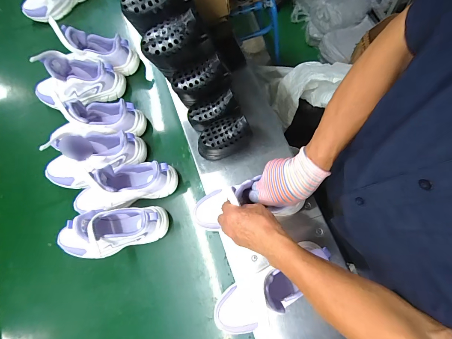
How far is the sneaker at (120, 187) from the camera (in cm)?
60.1
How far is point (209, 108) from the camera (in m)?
0.594
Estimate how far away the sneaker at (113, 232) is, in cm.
57.6
